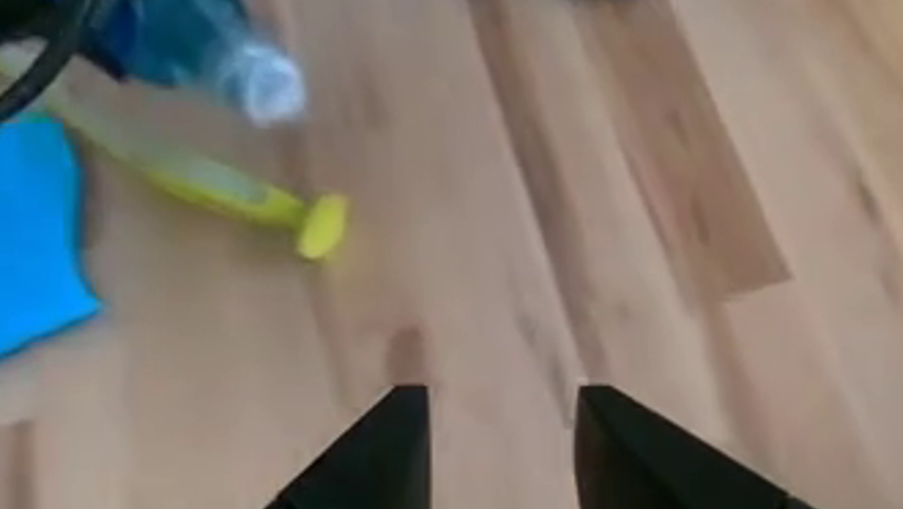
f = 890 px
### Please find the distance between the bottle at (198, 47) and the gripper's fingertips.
28.3 centimetres

